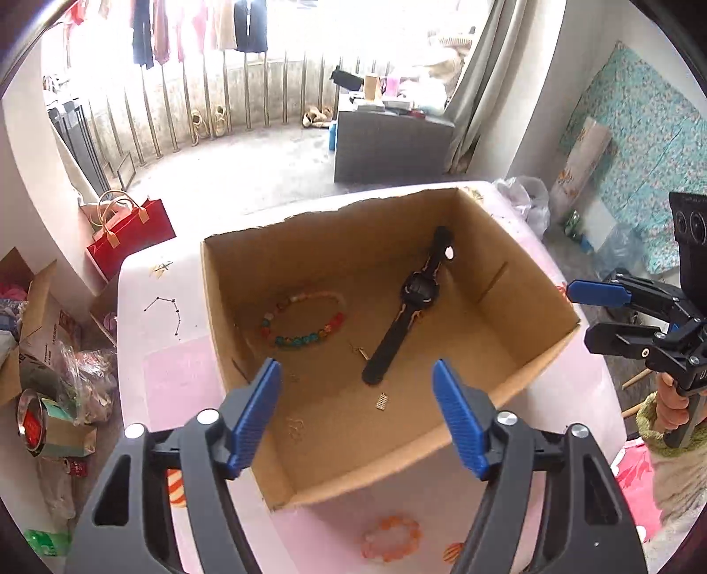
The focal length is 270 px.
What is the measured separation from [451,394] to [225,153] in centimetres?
187.9

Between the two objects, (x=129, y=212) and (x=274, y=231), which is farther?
(x=129, y=212)

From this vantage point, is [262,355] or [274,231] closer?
[274,231]

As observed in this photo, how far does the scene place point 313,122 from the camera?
171.7 cm

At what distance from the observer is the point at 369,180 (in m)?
1.300

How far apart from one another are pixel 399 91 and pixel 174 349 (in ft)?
4.973

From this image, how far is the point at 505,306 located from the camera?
28.2 cm

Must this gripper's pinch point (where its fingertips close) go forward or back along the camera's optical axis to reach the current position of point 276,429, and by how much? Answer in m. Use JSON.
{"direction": "forward", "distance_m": 0.090}

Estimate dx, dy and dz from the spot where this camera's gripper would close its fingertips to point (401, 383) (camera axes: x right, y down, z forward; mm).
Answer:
(48, 51, 130)

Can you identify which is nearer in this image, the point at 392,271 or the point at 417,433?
the point at 417,433

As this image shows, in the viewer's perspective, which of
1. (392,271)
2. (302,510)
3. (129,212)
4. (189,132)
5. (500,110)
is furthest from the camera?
(189,132)

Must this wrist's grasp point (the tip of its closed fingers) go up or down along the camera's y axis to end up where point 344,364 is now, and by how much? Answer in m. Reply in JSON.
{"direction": "down", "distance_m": 0.033}

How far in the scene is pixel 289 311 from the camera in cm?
29.2

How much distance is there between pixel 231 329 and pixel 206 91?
2.001m

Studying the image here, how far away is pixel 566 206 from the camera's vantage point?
124.0 cm

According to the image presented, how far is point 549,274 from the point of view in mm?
391

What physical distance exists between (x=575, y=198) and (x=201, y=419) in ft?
6.335

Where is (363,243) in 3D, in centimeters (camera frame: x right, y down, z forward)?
(1.0, -6.0, 29.8)

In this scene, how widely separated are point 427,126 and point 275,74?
128.5 cm

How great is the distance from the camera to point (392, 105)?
100.8 centimetres

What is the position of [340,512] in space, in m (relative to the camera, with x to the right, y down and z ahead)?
(-0.012, 0.188, 0.181)

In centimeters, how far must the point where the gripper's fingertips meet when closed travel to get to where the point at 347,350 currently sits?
14.6

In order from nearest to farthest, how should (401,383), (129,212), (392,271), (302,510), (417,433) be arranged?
(302,510)
(417,433)
(401,383)
(392,271)
(129,212)

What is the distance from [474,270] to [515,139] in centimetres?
131.9

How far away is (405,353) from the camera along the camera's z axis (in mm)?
280

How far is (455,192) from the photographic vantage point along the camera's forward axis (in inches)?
11.61

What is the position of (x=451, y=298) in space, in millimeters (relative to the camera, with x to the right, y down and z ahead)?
(124, 1, 330)
